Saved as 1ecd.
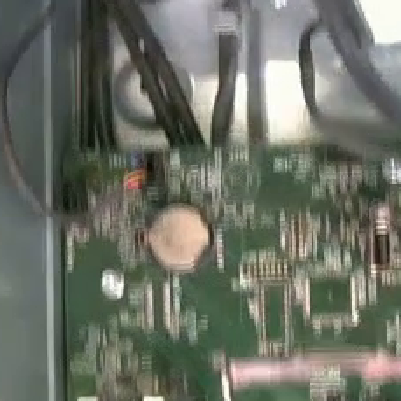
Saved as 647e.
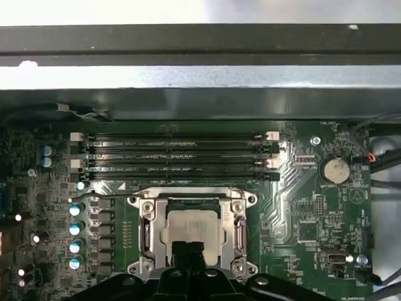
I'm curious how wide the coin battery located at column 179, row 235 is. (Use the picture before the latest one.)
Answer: The coin battery located at column 179, row 235: about 22 millimetres.
